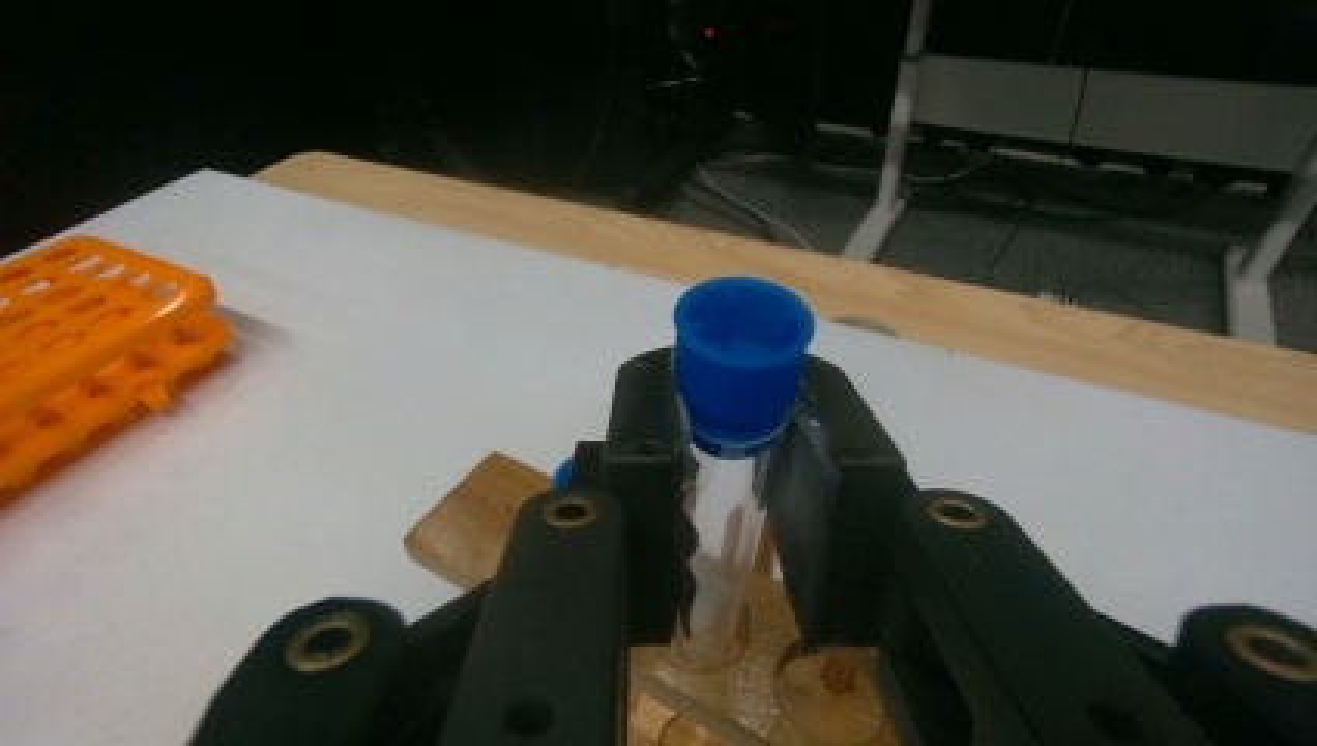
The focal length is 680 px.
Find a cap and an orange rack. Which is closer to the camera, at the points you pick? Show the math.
Cap: pixel (743, 318), depth ≈ 6.9 cm
Orange rack: pixel (113, 327), depth ≈ 31.0 cm
Comparison: 6.9 < 31.0
Closer: cap
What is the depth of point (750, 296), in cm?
6.9
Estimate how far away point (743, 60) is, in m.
1.95
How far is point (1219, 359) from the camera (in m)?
0.35
